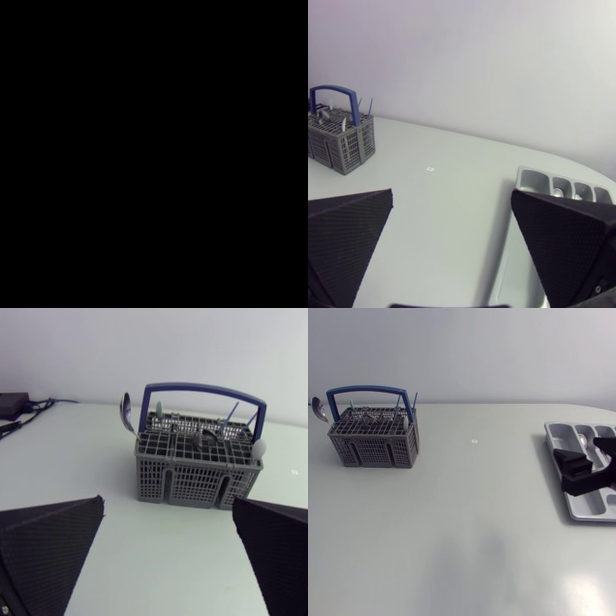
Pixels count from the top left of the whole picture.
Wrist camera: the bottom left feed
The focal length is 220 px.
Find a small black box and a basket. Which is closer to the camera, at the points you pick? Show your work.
Small black box: at (1, 406), depth ≈ 58.5 cm
Basket: at (198, 467), depth ≈ 35.3 cm
Compare the depths: 35.3 < 58.5
Answer: basket
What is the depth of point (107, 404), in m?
0.74
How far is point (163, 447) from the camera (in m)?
0.38
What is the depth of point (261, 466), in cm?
34.9
